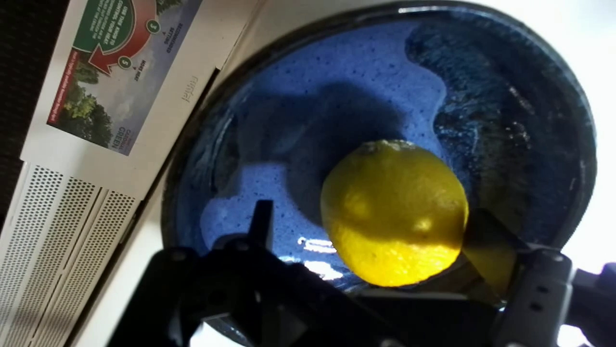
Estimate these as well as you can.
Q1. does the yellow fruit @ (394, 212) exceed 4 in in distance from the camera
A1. yes

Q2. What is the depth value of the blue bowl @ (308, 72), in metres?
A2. roughly 0.154 m

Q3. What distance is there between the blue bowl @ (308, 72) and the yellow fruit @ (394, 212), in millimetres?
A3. roughly 71 mm

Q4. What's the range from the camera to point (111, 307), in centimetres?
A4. roughly 24.2 cm

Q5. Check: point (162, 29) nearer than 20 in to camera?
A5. yes

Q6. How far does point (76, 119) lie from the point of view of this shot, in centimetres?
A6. roughly 33.2 cm

